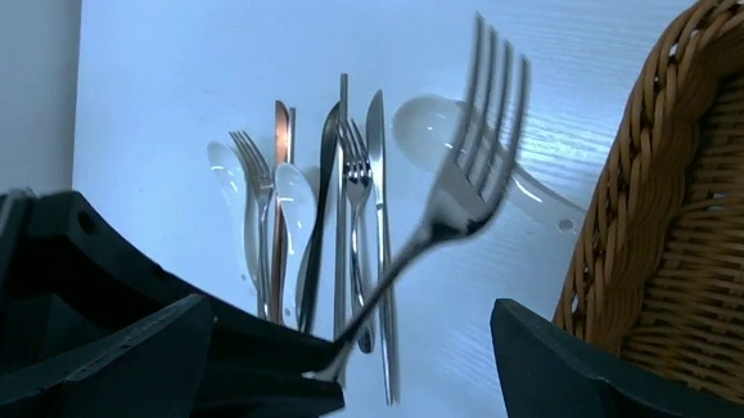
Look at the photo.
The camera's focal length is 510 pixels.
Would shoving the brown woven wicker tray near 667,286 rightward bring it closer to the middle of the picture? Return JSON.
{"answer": "no"}

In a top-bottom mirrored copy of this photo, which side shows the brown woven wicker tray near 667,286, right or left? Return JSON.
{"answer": "right"}

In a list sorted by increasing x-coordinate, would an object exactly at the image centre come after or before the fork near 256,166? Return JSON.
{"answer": "after"}

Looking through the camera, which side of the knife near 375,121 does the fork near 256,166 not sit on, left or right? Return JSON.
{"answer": "right"}

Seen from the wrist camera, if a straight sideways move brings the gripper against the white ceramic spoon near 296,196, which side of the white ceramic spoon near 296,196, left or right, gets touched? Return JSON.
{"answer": "right"}

